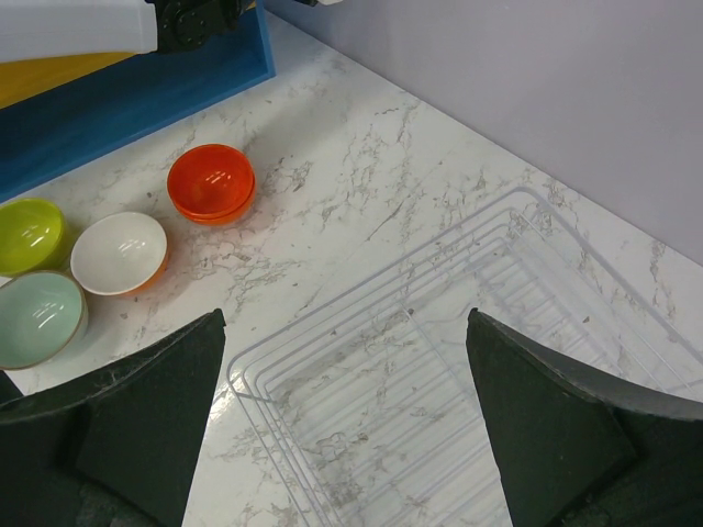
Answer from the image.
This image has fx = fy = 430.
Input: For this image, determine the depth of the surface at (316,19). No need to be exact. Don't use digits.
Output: Seventy-six centimetres
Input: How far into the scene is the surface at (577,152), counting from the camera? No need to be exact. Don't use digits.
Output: Sixty centimetres
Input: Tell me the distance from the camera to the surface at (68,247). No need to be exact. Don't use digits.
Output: Fifty-six centimetres
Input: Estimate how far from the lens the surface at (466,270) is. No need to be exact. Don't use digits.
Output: Fifty-eight centimetres
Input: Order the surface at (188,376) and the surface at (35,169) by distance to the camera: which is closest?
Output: The surface at (188,376)
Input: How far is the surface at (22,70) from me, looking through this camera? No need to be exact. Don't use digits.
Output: Fifty centimetres
